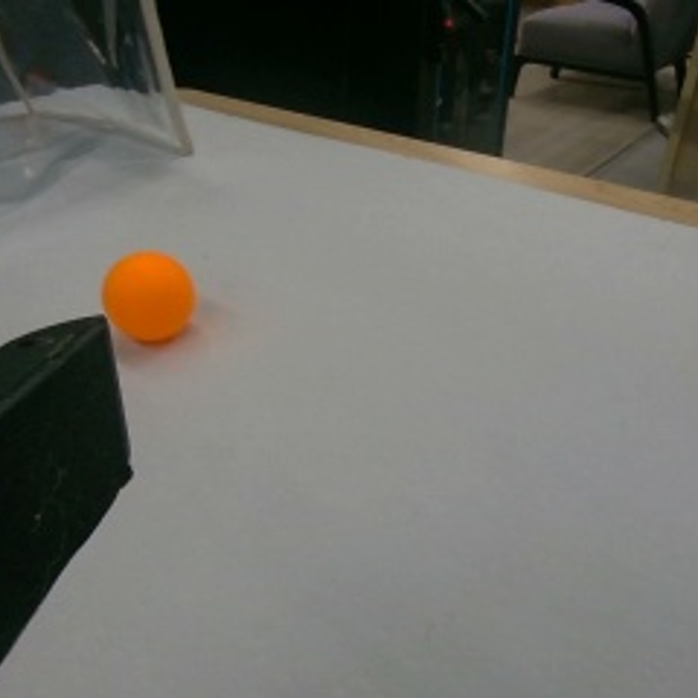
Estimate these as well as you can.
Q1. In which direction, right or left, would the orange ball travel across the frame if it were taken away from the middle?
A1. Left

Q2. Is the left half of the image free of the orange ball?
A2. No

